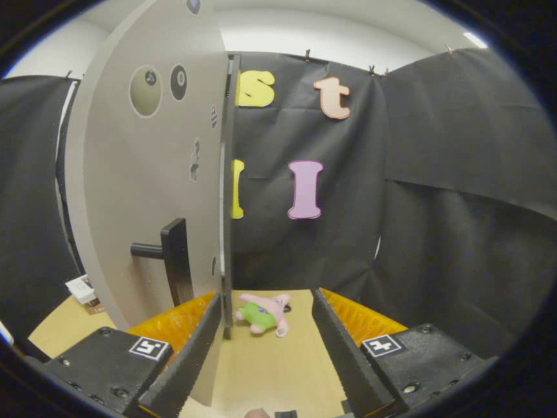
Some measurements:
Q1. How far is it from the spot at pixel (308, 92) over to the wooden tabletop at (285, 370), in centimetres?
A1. 131.5 centimetres.

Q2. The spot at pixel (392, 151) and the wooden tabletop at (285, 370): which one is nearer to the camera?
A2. The wooden tabletop at (285, 370).

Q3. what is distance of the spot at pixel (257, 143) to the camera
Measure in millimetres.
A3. 953 millimetres.

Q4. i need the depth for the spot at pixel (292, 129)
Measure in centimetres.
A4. 94.2 centimetres.

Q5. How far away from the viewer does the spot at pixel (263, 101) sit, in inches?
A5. 35.8 inches.

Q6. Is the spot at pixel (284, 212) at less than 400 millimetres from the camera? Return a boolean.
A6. False

